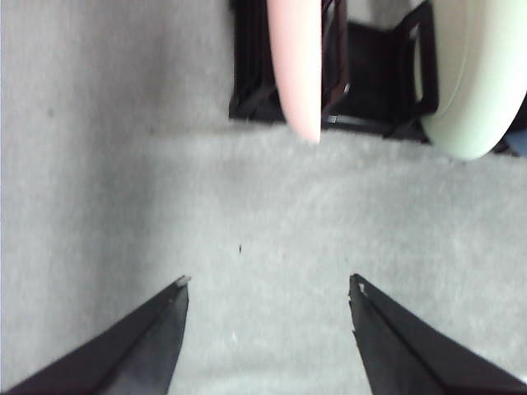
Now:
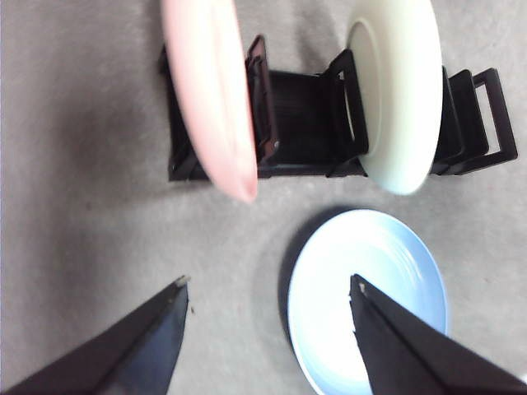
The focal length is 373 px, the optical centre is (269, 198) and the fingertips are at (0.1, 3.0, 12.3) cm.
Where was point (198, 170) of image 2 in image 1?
[259, 111]
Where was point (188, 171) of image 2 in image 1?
[250, 110]
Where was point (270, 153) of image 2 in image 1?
[336, 99]
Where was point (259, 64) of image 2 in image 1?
[336, 4]
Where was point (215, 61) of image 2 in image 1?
out of view
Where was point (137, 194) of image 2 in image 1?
[199, 127]
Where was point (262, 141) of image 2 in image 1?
[327, 88]
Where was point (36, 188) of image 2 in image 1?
[104, 105]
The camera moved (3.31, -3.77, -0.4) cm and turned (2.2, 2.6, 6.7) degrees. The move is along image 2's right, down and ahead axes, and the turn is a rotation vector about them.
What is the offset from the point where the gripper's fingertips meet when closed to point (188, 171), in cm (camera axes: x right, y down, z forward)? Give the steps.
Match in image 1: (250, 110)
Lens distortion: small
Without the rotation = (250, 110) rotated by (-2.2, -2.6, -6.7) degrees = (224, 128)
Shift in y = 128 − 171 = -43 px
Pixels from centre = 128 − 198 = -70 px
Depth = (focal length × move down − pixels from centre × move ahead) / shift = (373 × (-3.77) − (-70) × (-0.4)) / (-43) = (-1406.21 − 28) / (-43) = -1434.21 / (-43) = 33.4 cm
Right of the camera = (x − centre x) × depth / focal length = (188 − 269) × 33.4 / 373 = -7.3 cm
Down from the camera = (y − centre y) × depth / focal length = (171 − 198) × 33.4 / 373 = -2.4 cm
From the fingertips = (right, down, depth) − fingertips = (-7.3, -2.4, 33.4) − (0.1, 3.0, 12.3) = (-7.4, -5.4, 21.1) cm
Would closing now pinch that exact spot? no
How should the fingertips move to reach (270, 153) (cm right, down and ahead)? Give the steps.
Match in image 1: (336, 99)
Lens distortion: small
Without the rotation = (336, 99) rotated by (-2.2, -2.6, -6.7) degrees = (307, 109)
Shift in y = 109 − 153 = -44 px
Pixels from centre = 109 − 198 = -89 px
Depth = (focal length × move down − pixels from centre × move ahead) / shift = (373 × (-3.77) − (-89) × (-0.4)) / (-44) = (-1406.21 − 35.6) / (-44) = -1441.81 / (-44) = 32.8 cm
Right of the camera = (x − centre x) × depth / focal length = (270 − 269) × 32.8 / 373 = 0.1 cm
Down from the camera = (y − centre y) × depth / focal length = (153 − 198) × 32.8 / 373 = -4.0 cm
From the fingertips = (right, down, depth) − fingertips = (0.1, -4.0, 32.8) − (0.1, 3.0, 12.3) = (0.0, -7.0, 20.5) cm
Would closing now pinch that exact spot? no
